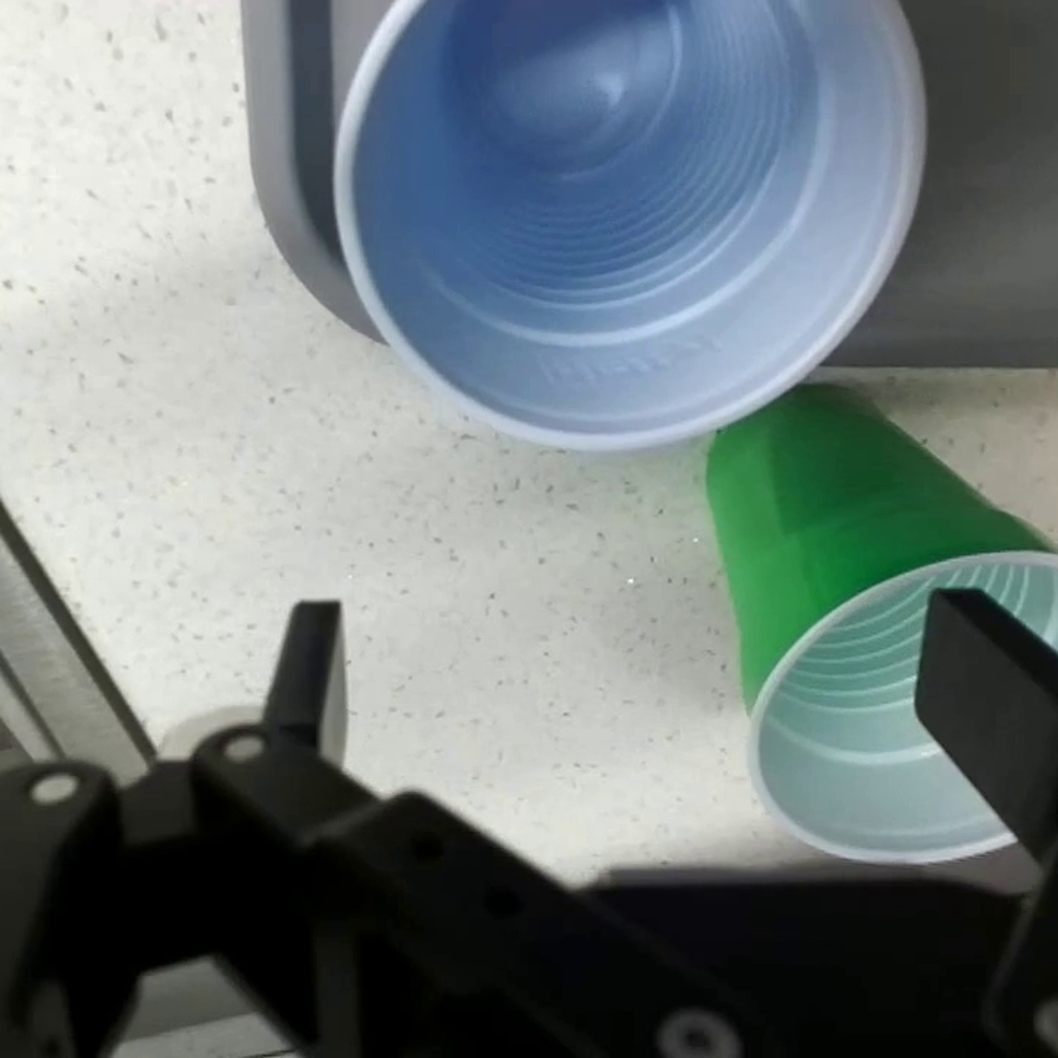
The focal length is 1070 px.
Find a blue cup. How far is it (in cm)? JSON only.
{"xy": [634, 163], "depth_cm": 27.1}
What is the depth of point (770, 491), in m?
0.288
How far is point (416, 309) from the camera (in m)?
0.194
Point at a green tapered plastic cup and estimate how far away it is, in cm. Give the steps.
Pixel: (855, 531)
Edges: (769, 808), (984, 499)
Size in the image = √((984 − 769)² + (808 − 499)²) = 376 px
Physical size ≈ 8.7 cm
Distance from the camera = focal length × physical size / size in the image = 1070 × 8.7 / 376 = 24.8 cm
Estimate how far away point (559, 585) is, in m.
0.364
